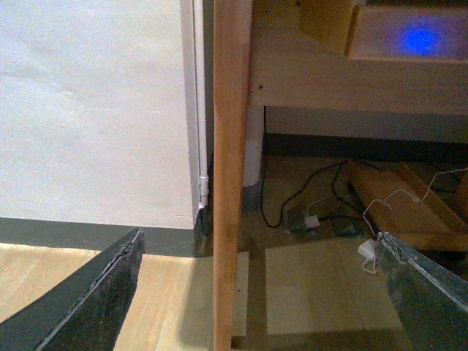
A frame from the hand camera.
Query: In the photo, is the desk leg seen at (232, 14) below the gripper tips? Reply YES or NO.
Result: NO.
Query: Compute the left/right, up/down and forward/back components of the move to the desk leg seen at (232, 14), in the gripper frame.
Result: Left: 0.9 cm / up: 6.8 cm / forward: 24.7 cm.
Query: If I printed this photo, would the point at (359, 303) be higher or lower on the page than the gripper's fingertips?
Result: Lower.
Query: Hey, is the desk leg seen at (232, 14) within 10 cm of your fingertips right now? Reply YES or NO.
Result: NO.
